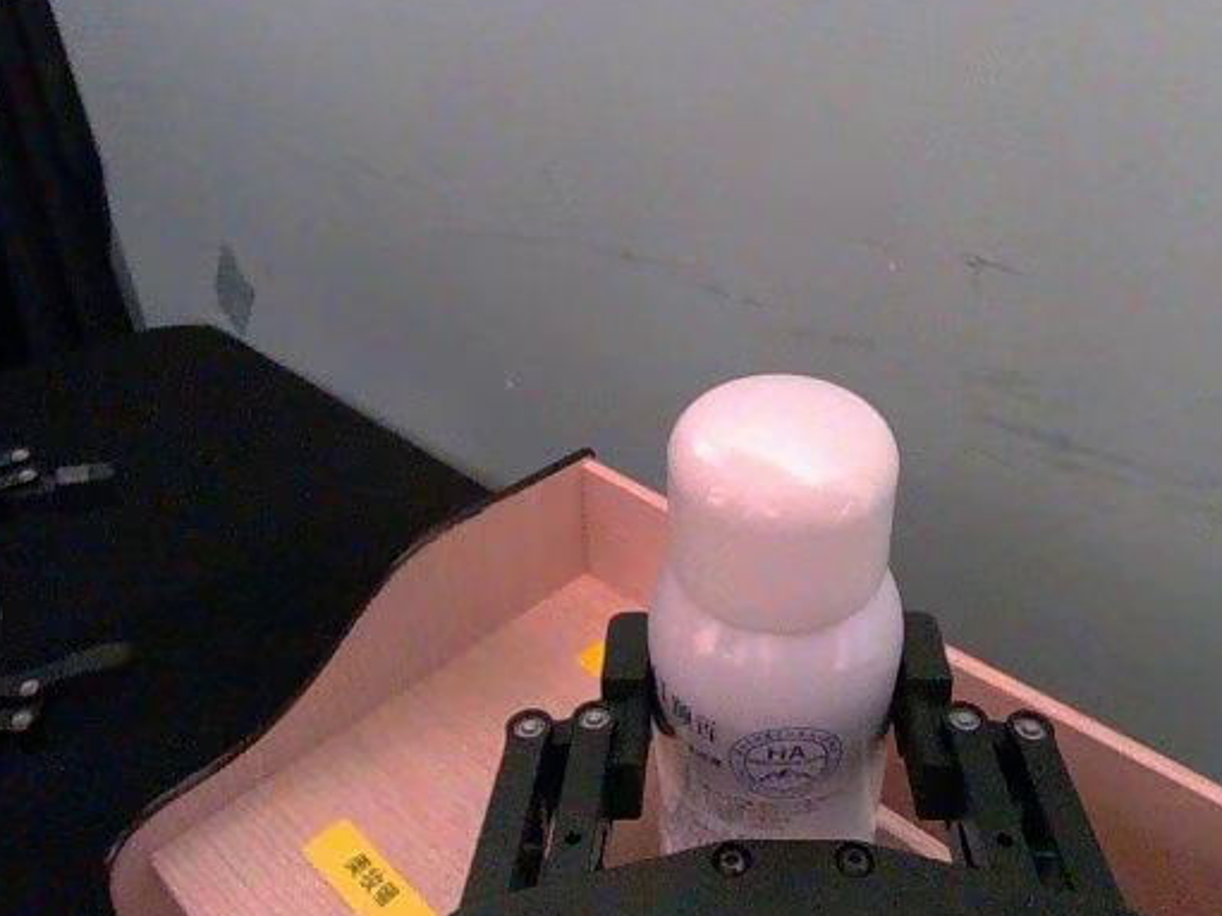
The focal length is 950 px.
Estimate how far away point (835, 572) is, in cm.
12.9
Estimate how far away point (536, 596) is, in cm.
36.9
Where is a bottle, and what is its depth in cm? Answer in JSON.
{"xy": [773, 608], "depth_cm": 13.0}
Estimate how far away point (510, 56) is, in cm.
45.0
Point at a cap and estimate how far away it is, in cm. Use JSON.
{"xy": [785, 460], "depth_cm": 12.7}
